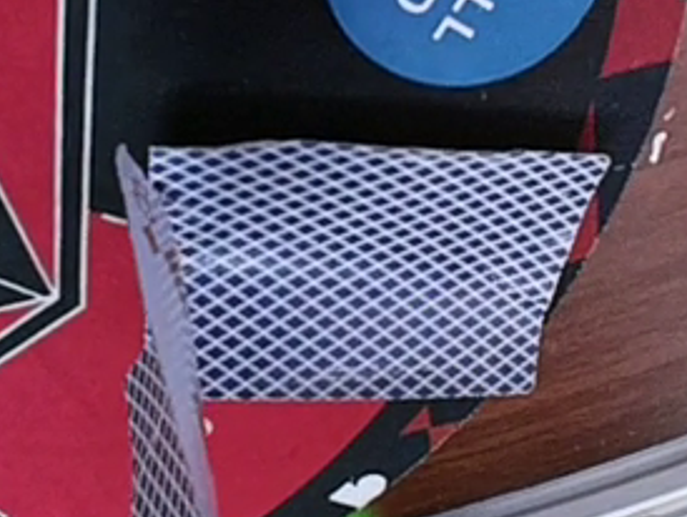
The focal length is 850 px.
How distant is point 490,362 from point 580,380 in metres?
0.043

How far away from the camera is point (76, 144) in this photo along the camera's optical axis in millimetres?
143

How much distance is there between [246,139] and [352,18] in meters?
0.029

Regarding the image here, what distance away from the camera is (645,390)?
8.41 inches

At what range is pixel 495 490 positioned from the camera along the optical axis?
231mm

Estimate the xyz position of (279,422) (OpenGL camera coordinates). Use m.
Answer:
(-0.014, -0.038, -0.196)

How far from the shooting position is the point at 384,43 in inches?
5.41

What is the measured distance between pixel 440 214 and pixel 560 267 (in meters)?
0.030

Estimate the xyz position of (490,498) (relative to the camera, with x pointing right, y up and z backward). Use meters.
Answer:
(0.042, -0.067, -0.233)

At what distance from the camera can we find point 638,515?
0.254m

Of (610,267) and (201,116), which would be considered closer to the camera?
(201,116)

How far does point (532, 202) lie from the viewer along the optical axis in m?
0.158

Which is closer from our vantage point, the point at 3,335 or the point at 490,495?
the point at 3,335

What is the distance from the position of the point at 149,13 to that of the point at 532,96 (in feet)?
0.229

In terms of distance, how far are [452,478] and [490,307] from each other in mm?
74

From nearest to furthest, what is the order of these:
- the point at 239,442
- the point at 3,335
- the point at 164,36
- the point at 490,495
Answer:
the point at 164,36, the point at 3,335, the point at 239,442, the point at 490,495

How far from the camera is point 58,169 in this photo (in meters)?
0.146

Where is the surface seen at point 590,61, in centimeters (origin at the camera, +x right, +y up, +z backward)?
(4.6, 3.5, -14.8)

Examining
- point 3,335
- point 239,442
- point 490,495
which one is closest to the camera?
point 3,335

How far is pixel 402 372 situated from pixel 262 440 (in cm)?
4.5

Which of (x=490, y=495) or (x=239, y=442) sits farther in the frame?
(x=490, y=495)

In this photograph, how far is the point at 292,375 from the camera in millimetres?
169

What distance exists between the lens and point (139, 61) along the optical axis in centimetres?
13.6
